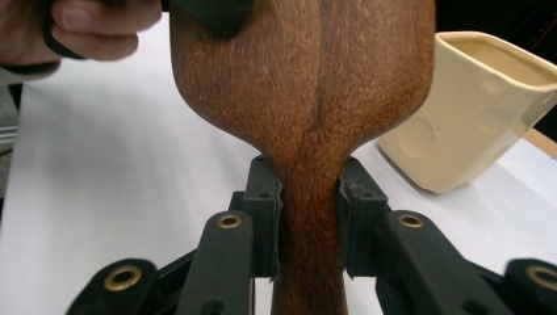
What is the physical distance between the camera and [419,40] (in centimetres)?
8.5

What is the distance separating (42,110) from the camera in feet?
0.760

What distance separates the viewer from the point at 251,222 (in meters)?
0.069

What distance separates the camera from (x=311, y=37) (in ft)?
0.271

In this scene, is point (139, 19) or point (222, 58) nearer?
point (222, 58)

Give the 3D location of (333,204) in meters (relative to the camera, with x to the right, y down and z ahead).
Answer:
(0.016, 0.014, 0.084)

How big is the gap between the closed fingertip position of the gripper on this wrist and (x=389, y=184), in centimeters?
16.3

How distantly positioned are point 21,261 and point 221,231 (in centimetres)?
15.8

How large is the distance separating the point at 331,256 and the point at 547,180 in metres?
0.346

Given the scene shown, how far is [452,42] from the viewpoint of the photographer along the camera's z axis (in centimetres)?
22.5

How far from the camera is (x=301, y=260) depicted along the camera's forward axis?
0.265 feet

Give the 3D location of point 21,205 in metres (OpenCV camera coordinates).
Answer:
(-0.158, 0.030, 0.174)

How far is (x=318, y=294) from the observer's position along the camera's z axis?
0.079 meters

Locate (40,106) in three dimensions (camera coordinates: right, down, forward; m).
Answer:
(-0.197, -0.042, 0.234)

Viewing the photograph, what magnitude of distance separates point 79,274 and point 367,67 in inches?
6.93

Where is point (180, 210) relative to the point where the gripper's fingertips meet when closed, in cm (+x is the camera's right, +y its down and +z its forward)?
(-7.5, 3.0, 8.0)

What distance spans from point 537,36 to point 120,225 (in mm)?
2146

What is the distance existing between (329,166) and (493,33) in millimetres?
1693

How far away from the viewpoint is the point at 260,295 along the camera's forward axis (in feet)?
0.538

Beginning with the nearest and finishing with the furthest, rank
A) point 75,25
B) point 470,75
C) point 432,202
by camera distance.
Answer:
point 75,25 < point 470,75 < point 432,202

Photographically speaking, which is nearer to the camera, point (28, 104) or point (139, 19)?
point (139, 19)

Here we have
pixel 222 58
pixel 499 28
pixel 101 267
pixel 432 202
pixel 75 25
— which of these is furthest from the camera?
pixel 499 28

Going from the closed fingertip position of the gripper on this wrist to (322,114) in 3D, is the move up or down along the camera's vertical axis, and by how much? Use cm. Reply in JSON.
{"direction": "up", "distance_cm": 1.9}

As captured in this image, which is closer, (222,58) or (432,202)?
(222,58)

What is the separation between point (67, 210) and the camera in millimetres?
178

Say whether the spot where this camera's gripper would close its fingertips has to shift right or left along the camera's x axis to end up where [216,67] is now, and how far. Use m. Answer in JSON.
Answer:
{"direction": "left", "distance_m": 0.027}

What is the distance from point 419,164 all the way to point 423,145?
18 mm
